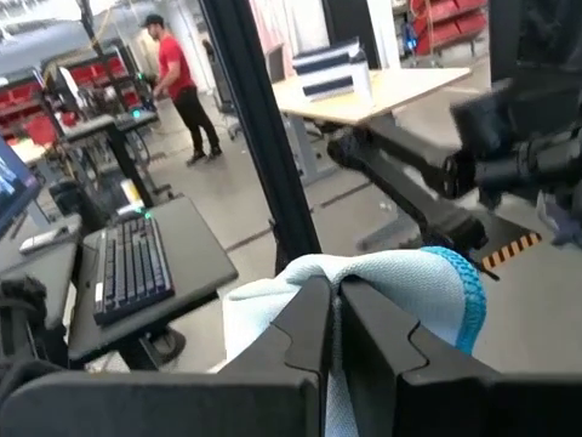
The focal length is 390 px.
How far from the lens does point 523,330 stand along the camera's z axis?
1.588m

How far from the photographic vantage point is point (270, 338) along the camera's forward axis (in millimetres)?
68

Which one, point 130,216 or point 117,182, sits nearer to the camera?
point 130,216

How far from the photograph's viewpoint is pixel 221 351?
1990 mm

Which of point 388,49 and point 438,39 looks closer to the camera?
point 388,49

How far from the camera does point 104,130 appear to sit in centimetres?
289.3

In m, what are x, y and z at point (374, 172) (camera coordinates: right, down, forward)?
(0.149, -0.081, 0.704)

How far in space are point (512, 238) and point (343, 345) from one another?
2.371 m

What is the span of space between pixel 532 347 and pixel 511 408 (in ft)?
5.933

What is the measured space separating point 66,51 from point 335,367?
4461 millimetres

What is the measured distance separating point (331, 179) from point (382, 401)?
3450mm

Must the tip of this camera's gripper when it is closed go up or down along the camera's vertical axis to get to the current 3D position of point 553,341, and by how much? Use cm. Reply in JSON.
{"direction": "down", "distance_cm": 46.3}

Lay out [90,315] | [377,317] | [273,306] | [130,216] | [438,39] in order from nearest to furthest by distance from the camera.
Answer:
[377,317] < [273,306] < [90,315] < [130,216] < [438,39]

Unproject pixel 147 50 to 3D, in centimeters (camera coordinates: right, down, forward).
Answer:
(-134.2, -157.0, 369.1)

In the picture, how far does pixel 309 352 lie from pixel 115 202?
3.669 metres

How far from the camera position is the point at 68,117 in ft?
11.098

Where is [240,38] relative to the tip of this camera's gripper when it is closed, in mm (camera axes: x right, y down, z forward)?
(-56, -177, 233)

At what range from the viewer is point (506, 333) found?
159.8 cm

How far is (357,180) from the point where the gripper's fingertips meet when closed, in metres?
3.263

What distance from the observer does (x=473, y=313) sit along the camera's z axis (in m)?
0.106

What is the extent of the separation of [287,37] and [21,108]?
245.6 centimetres

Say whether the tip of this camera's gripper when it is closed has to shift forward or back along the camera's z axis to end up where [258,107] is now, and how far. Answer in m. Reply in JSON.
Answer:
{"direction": "forward", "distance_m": 0.260}

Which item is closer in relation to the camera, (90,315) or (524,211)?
(90,315)

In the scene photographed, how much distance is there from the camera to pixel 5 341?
462mm

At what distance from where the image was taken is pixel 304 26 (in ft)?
10.687

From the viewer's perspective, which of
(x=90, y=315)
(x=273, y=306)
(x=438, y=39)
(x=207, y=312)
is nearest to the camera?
(x=273, y=306)

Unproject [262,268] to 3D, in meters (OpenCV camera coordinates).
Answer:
(-0.179, 0.320, 2.500)
